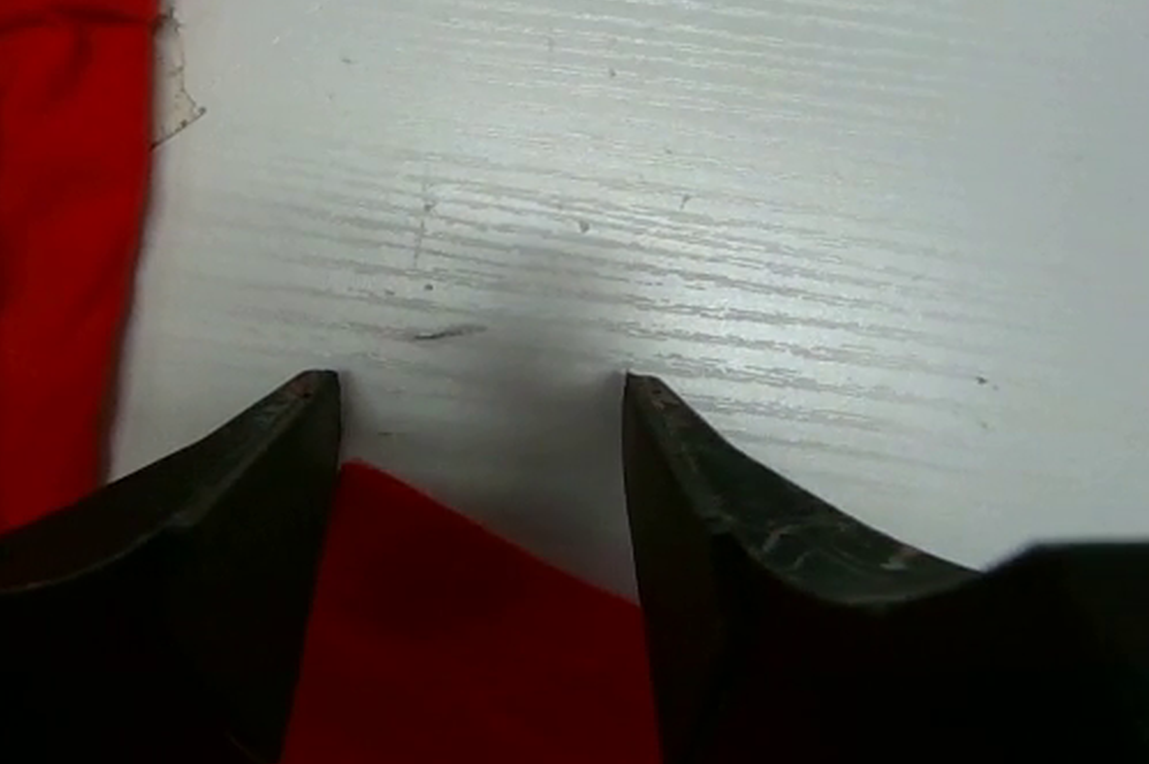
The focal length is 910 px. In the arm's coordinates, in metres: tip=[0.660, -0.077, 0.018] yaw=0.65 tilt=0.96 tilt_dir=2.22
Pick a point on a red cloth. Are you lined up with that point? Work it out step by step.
Red cloth: pixel (475, 700)
Going straight down, the gripper lands at: (476, 394)
Gap right in the picture ≈ 0.001 m
Gap up in the picture ≈ -0.050 m
Picture right, in the arm's axes = (cos(yaw), sin(yaw)) = (cos(0.65), sin(0.65)) = (0.796, 0.605)
Picture up, in the arm's axes = (-sin(yaw), cos(yaw)) = (-0.605, 0.796)
Move = gap right × picture right + gap up × picture up = 0.001 × (0.796, 0.605) + (-0.050) × (-0.605, 0.796) = (0.031, -0.039) m
Goal = tip + move = (0.660, -0.077) + (0.031, -0.039) = (0.691, -0.116) m
Distance to move = √(0.031² + (-0.039)²) = 0.050 m
Lined up (within 0.02 m)? 0.050 ≥ 0.02, so no
